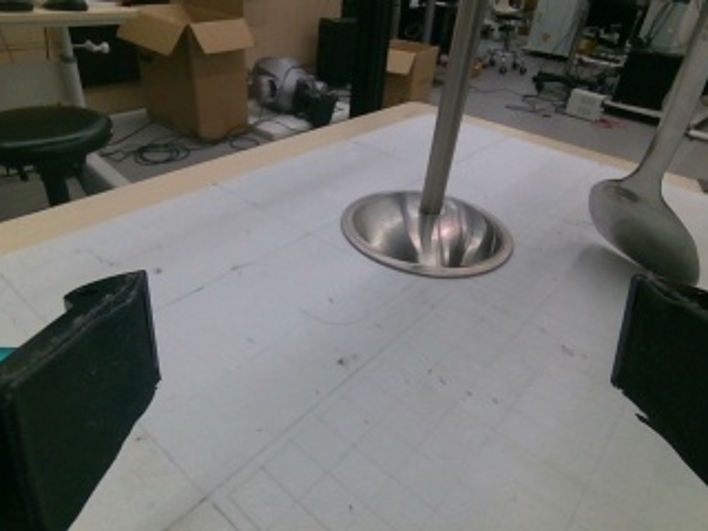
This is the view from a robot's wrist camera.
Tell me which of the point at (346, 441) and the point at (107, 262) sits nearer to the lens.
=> point at (346, 441)
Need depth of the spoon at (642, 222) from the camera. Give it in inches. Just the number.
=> 15
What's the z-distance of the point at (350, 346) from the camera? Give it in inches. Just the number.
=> 12
